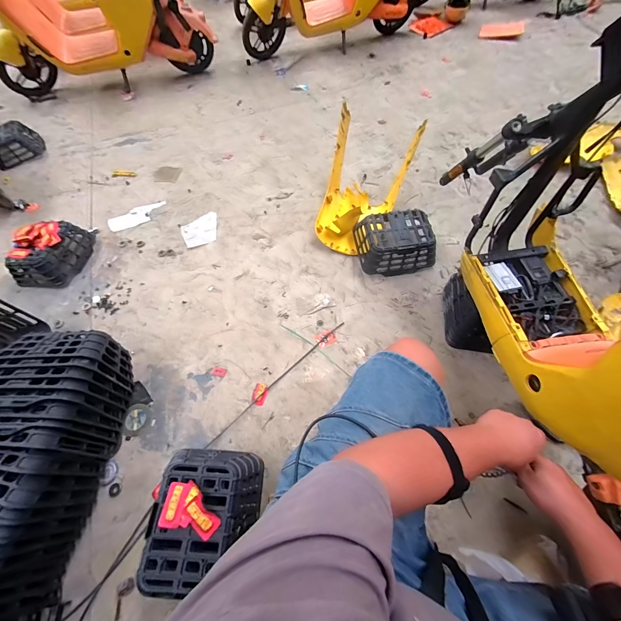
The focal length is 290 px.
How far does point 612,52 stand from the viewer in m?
0.519

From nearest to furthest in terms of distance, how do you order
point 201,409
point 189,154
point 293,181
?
point 201,409 → point 293,181 → point 189,154

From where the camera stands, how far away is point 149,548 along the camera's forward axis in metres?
0.645

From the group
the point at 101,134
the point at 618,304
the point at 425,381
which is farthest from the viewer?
the point at 101,134

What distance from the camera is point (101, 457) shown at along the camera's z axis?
32.80 inches

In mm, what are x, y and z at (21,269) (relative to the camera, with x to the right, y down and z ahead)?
(-1242, -176, 1237)

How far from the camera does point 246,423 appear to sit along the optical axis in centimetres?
93.8

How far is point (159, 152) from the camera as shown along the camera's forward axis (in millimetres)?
1757

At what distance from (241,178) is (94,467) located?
1.443 meters

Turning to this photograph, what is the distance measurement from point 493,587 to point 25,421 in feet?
3.381

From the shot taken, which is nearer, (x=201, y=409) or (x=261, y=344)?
(x=201, y=409)

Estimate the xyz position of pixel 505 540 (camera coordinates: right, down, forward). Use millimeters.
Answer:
(505, 596, 746)

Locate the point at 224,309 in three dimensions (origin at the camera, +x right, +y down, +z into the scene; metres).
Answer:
(-0.346, -0.003, 1.162)

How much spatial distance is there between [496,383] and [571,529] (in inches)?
23.88

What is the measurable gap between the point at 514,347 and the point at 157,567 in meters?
0.971

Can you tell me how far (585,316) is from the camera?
78.7cm

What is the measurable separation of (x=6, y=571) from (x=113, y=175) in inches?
70.26

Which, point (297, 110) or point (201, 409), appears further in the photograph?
point (297, 110)

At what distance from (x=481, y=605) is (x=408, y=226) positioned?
1.076 m

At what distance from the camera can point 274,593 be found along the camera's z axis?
0.159 metres

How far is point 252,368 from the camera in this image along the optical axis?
1.031 m

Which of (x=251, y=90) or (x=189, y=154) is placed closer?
(x=189, y=154)

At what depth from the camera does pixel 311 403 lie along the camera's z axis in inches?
37.94
